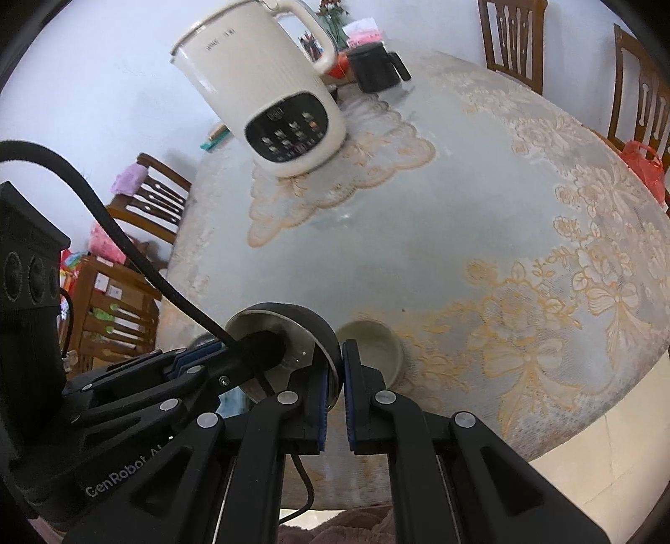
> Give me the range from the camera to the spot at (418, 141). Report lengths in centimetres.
About 30.6 centimetres.
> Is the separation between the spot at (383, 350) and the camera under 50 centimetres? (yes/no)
Yes.
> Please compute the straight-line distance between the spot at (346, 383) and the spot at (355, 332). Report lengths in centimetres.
About 13.9 centimetres.
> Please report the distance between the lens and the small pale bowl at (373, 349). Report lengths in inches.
About 8.4 inches.
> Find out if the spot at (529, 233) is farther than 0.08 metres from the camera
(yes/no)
Yes.
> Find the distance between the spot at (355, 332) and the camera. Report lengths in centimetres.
About 22.6 centimetres.
